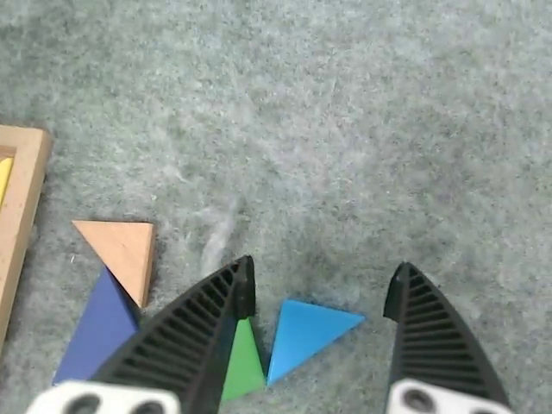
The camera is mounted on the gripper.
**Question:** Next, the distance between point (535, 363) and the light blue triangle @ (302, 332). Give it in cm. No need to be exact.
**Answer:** 11 centimeters.

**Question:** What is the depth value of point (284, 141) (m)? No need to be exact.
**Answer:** 0.19 meters.

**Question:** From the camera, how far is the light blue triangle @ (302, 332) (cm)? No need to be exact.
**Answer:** 16 centimeters.

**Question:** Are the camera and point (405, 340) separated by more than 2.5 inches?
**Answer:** Yes.

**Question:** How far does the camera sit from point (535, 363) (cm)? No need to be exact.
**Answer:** 17 centimeters.

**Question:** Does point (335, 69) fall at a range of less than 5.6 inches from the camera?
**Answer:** No.

